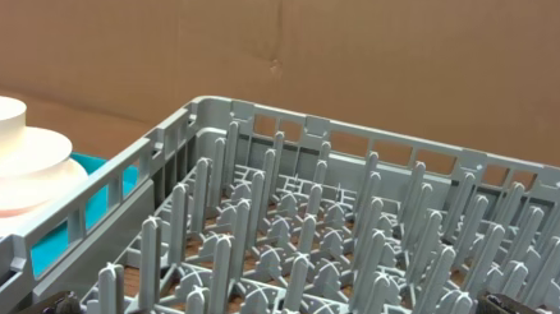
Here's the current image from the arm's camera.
- For this image, is the camera closer to point (203, 218) or not, when compared with point (209, 112)?
= Yes.
- what's the real distance point (209, 112) to point (23, 86)
In centimetres, please. A rough figure will do.
= 40
- Point (376, 149) and point (513, 212): which of them is farther from the lens?
= point (376, 149)
- Tell me how far into the scene point (216, 129) sits, measured from the camera. In centimetres, please. A rough figure will do.
= 51
- I'm checking: point (23, 86) further than 35 centimetres from the camera?
= Yes.
- Measure the straight-line distance from point (376, 149) to point (203, 218). In centimetres, please. A rough figure will do.
= 27
- How far is point (499, 89) from where the picture was taken, in centimetres? A rough figure will do.
= 52
- Based on this photo, what's the distance between point (216, 129) and point (513, 212), in centimetres? A rough figure will do.
= 36
